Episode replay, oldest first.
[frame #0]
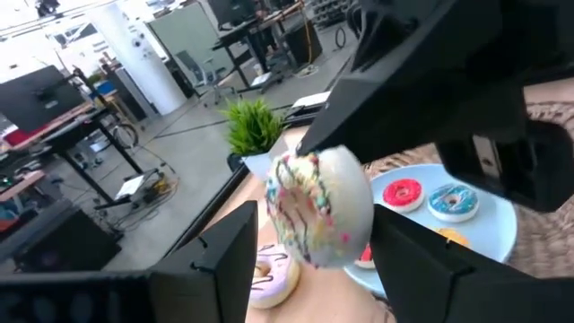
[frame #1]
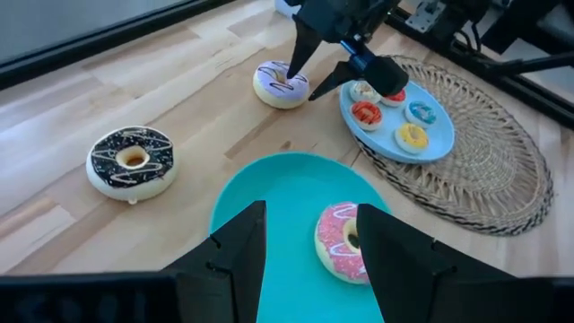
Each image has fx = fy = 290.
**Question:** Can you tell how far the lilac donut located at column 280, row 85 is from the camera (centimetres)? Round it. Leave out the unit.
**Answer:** 39

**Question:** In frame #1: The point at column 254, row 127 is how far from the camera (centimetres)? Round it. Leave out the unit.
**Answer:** 37

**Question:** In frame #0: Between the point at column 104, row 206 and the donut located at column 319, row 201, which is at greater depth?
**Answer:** point at column 104, row 206

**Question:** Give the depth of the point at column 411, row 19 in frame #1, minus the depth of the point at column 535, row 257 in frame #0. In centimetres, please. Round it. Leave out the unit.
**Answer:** 35

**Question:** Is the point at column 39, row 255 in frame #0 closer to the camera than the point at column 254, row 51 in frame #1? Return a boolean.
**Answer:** False

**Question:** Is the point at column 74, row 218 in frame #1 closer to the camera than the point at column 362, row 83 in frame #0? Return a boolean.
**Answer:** False

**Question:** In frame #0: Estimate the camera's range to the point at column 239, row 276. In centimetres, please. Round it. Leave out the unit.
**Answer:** 8

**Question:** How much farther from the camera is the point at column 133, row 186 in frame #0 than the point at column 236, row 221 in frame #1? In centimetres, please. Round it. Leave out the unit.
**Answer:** 287

